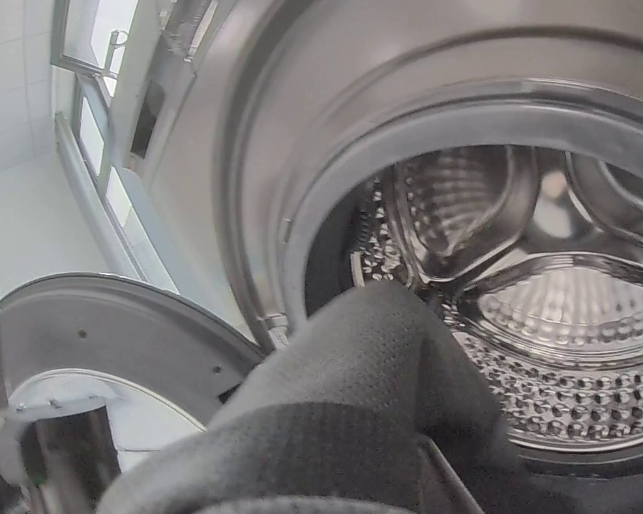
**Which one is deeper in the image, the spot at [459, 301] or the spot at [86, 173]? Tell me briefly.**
Farther: the spot at [86, 173]

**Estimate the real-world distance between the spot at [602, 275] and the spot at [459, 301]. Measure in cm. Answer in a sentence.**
I'd say 23.4 centimeters.

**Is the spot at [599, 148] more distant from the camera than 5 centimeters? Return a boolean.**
true

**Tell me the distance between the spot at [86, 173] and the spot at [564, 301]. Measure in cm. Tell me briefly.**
Approximately 399.7 centimeters.

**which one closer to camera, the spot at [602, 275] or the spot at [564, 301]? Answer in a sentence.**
That would be the spot at [602, 275].

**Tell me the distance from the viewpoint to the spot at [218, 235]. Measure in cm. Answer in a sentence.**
It's about 28.5 centimeters away.

